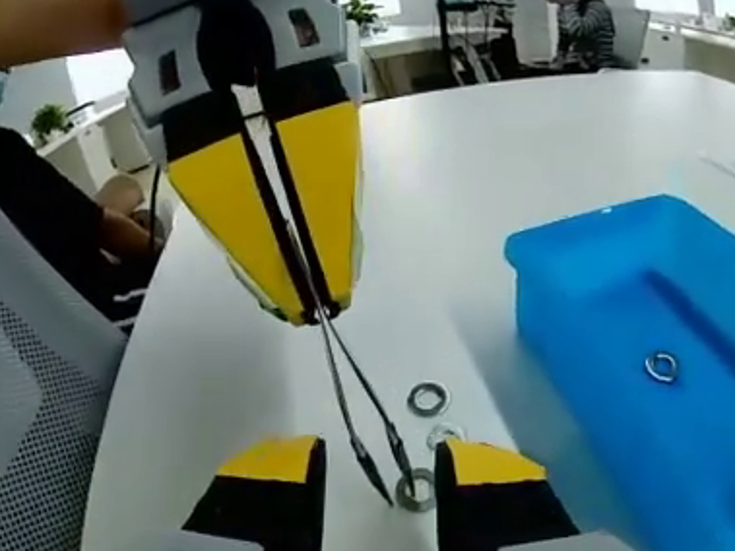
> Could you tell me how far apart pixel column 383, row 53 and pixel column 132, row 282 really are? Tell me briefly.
From pixel column 383, row 53 to pixel column 132, row 282 it is 1.834 m.
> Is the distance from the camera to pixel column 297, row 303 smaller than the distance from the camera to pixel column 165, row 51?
Yes
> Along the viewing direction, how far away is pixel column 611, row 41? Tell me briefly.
The z-distance from the camera to pixel column 611, row 41 is 1.522 m.
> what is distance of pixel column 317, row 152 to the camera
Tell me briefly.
The depth of pixel column 317, row 152 is 0.093 m.
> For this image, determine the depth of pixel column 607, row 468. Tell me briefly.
From the lens, pixel column 607, row 468 is about 0.131 m away.
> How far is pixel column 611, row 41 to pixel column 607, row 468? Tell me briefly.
The 3D distance between pixel column 611, row 41 and pixel column 607, row 468 comes to 2.164 m.
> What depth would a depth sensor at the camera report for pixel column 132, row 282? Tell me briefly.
From the lens, pixel column 132, row 282 is about 0.708 m away.
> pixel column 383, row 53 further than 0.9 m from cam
Yes
